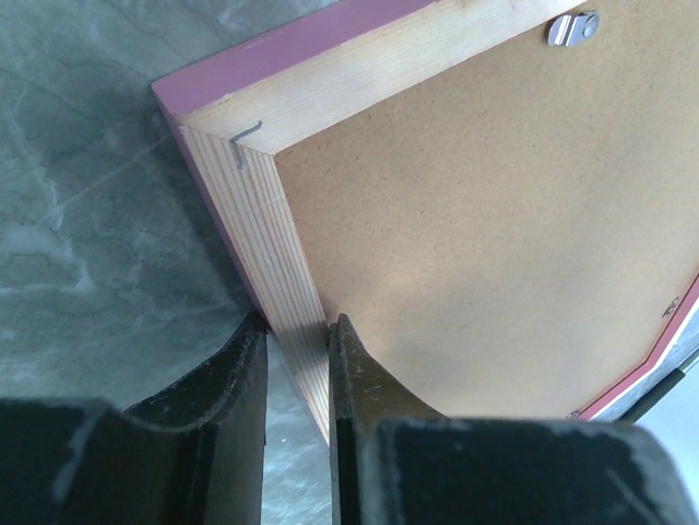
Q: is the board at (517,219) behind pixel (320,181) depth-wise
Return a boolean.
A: True
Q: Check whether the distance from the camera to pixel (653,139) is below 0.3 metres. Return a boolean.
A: True
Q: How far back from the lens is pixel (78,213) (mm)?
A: Somewhere near 99 millimetres.
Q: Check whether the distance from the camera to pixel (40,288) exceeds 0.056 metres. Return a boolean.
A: True
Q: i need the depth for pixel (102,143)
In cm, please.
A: That's 9.4 centimetres.
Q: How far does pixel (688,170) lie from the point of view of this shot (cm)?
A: 23.7 centimetres or so.
